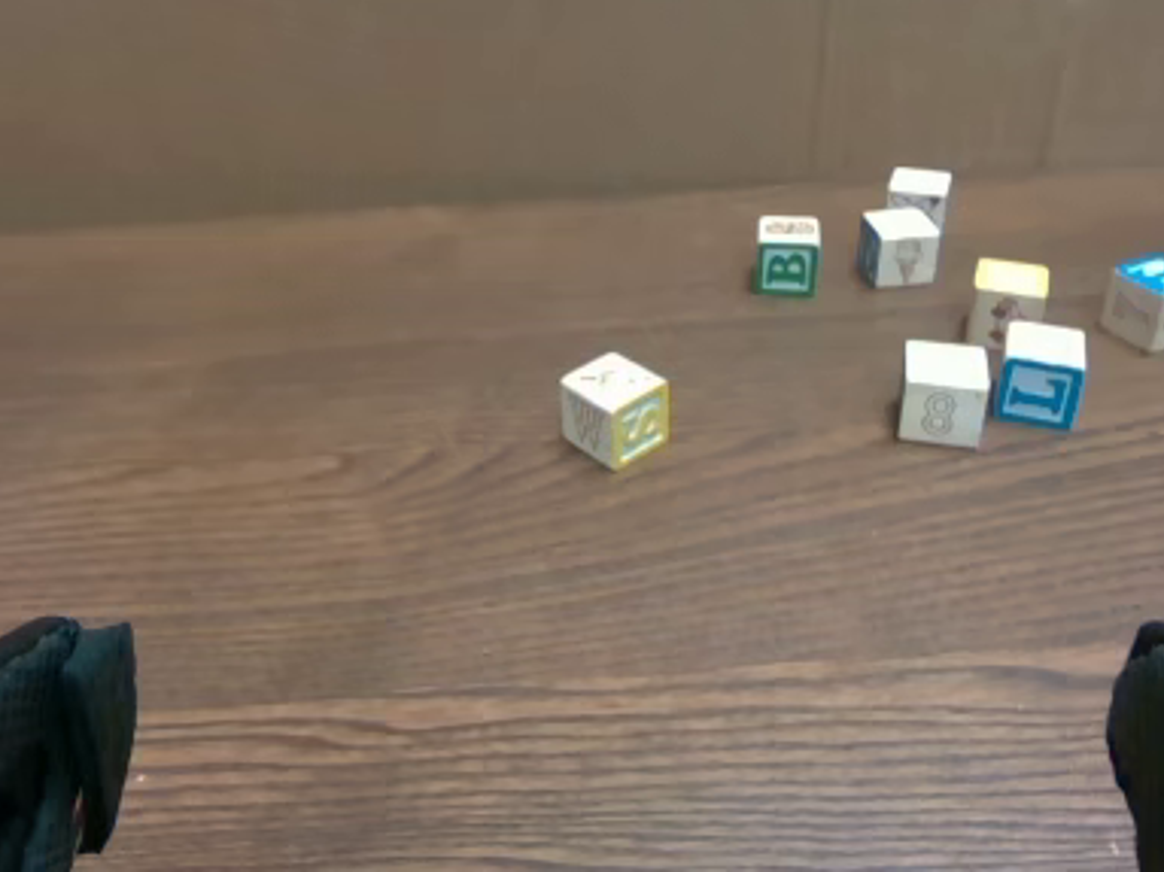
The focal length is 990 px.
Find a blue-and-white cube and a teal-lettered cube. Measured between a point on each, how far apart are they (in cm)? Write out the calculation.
Blue-and-white cube: at (1043, 372), depth ~ 38.1 cm
Teal-lettered cube: at (785, 232), depth ~ 48.9 cm
Offset in the image plane ~ 10.2 cm
Depth offset = 48.9 - 38.1 = 10.8 cm
Total distance = sqrt(offset in the image plane**2 + depth offset**2) = sqrt(10.2**2 + 10.8**2) = 14.9 cm
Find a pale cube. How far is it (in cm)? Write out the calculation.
Pixel: (612, 390)
Edges: (590, 362), (641, 455)
Apparent span = sqrt((641 - 590)**2 + (455 - 362)**2) = 106 px
Physical span ~ 4.1 cm
Distance from the camera = focal length * physical span / apparent span = 990 * 4.1 / 106 = 38.3 cm
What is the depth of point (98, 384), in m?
0.455
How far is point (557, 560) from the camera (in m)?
0.341
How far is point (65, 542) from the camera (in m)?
0.361
